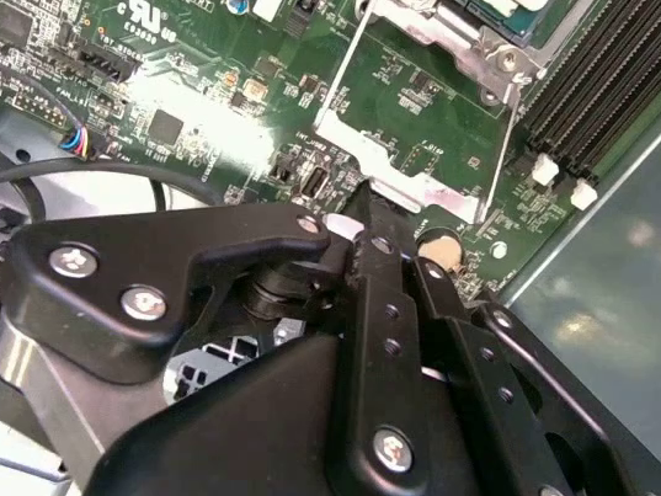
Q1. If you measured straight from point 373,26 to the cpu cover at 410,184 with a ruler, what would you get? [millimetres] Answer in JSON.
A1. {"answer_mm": 62}

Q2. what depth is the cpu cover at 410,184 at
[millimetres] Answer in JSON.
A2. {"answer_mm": 198}

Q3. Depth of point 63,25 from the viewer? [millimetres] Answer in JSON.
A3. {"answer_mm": 166}

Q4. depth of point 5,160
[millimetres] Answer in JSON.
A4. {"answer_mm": 186}

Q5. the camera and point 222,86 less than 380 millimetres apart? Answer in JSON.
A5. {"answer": true}

